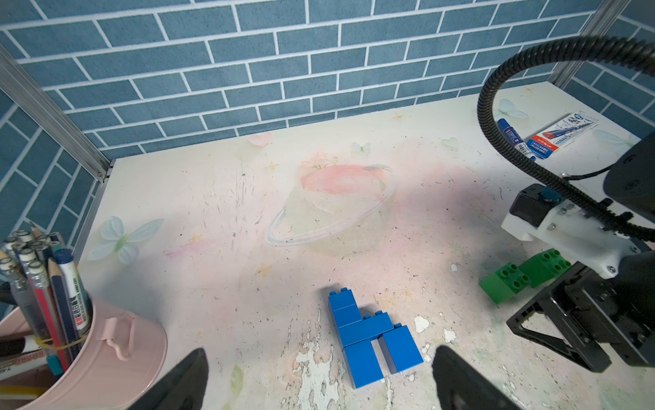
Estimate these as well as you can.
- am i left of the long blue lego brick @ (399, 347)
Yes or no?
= Yes.
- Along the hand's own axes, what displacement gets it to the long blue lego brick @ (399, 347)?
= Right: 3.5 inches, down: 6.0 inches, forward: 4.3 inches.
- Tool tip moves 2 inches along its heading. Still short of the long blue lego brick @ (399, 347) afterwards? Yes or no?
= Yes.
